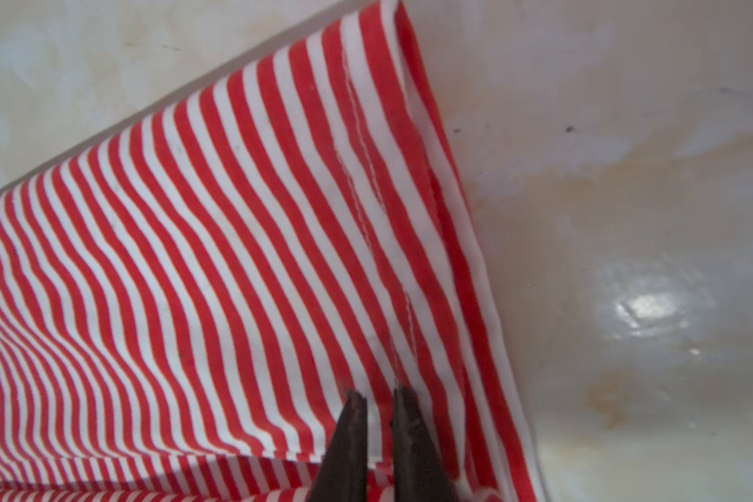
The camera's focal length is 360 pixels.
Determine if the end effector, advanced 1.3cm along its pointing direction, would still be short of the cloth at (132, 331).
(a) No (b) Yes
b
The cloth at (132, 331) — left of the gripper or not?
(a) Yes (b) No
a
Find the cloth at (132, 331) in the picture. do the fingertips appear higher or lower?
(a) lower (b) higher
a
